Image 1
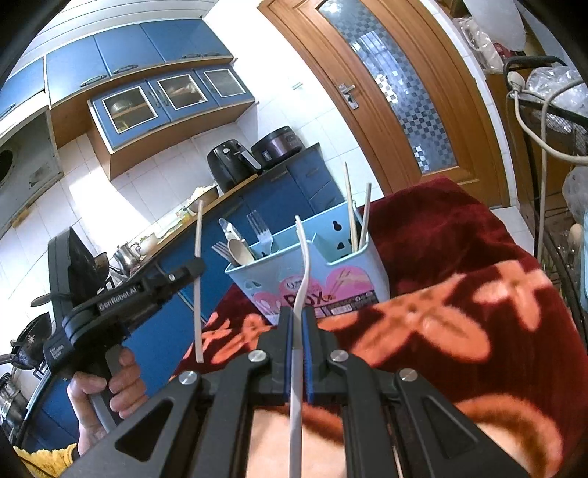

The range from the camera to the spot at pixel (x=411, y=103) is 93 cm.
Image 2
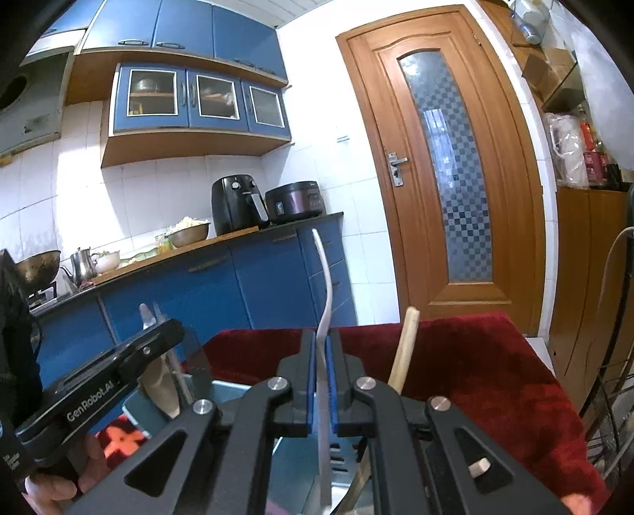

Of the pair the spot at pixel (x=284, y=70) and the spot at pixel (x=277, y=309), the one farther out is the spot at pixel (x=284, y=70).
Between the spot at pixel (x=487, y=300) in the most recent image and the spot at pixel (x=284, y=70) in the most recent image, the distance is 189 cm.
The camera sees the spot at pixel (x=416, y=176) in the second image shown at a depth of 108 cm.
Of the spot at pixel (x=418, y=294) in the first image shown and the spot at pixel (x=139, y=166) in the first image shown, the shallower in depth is the spot at pixel (x=418, y=294) in the first image shown.
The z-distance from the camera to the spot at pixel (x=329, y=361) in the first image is 8 cm.
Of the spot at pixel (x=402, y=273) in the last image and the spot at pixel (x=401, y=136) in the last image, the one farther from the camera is the spot at pixel (x=402, y=273) in the last image.
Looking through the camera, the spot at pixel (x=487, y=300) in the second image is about 106 cm away.
